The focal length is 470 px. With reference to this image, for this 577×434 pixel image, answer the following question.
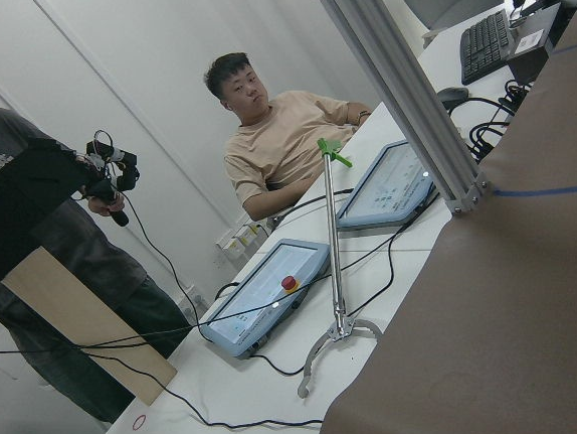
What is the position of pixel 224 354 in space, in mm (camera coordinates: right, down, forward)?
(-126, 271, 912)

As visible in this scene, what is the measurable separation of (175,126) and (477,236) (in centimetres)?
210.4

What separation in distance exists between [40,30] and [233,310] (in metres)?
1.848

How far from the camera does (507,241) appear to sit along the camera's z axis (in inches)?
21.72

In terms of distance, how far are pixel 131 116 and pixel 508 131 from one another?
6.500 ft

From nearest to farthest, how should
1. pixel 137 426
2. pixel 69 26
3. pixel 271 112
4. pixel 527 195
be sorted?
1. pixel 527 195
2. pixel 137 426
3. pixel 271 112
4. pixel 69 26

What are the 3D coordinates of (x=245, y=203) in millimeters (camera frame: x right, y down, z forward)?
(-170, -52, 1853)

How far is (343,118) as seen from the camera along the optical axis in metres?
1.992

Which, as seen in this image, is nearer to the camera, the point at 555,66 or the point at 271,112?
the point at 555,66

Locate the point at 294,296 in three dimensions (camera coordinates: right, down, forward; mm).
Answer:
(10, 150, 881)

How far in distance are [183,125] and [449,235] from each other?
2078 mm

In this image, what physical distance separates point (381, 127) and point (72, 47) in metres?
1.585

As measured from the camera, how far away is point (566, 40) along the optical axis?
2.822ft

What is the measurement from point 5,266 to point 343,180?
2.620 ft

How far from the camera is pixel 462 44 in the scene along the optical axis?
4.814 ft

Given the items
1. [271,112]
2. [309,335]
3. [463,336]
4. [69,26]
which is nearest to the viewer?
[463,336]

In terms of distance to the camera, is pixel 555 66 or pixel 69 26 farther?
pixel 69 26

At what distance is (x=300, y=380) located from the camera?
71.5cm

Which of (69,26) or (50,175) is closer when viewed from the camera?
(50,175)

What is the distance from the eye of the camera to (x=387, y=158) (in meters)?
1.107

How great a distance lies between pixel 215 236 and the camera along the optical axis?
8.302ft

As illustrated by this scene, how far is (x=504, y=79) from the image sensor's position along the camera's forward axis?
112.9 centimetres

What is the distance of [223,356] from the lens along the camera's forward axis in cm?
91.2
